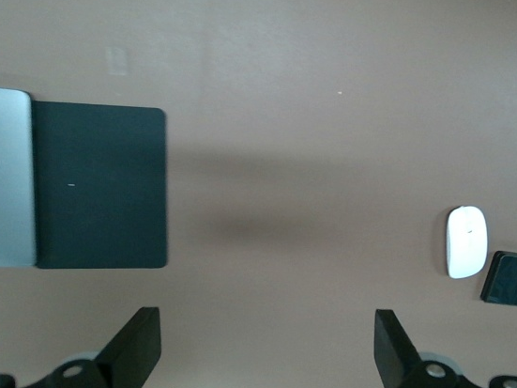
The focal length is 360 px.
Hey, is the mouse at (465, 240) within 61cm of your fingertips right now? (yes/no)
yes
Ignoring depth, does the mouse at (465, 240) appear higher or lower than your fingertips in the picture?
higher
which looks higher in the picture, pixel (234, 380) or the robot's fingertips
the robot's fingertips
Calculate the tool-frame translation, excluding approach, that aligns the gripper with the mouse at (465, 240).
right: 26.1cm, down: 5.7cm
